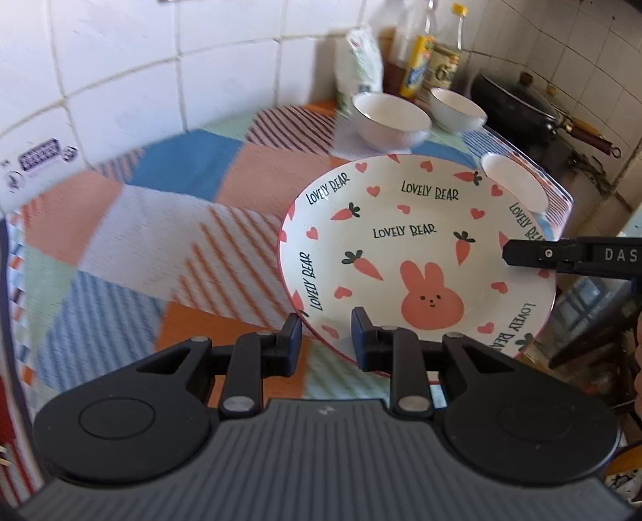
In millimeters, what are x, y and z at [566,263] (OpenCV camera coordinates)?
(153, 10, 142)

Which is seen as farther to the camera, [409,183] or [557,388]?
[409,183]

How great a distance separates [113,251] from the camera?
249mm

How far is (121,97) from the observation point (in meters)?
0.270

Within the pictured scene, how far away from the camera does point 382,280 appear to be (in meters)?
0.192

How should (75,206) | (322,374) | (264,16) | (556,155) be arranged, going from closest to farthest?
(322,374), (75,206), (264,16), (556,155)

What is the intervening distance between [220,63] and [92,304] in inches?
12.95

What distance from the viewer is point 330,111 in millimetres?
475

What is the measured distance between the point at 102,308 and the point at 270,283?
163 millimetres

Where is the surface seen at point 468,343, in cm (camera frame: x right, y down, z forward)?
(4.8, 3.2, 8.7)

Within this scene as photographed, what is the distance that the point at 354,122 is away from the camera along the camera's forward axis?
38.9cm

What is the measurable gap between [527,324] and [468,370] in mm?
116

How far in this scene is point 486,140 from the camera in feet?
1.729

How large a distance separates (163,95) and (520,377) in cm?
42.5

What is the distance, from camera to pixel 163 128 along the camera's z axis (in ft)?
1.127

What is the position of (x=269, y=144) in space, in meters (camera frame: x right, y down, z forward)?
(-0.073, -0.139, 0.386)

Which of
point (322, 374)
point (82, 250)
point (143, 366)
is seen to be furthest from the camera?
point (82, 250)

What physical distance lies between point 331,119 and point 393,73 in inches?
6.62

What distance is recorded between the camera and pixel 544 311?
0.471 ft

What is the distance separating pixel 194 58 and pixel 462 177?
1.119 feet

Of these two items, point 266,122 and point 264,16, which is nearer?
point 264,16

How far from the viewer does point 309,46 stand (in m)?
0.391

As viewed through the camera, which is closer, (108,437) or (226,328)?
(108,437)
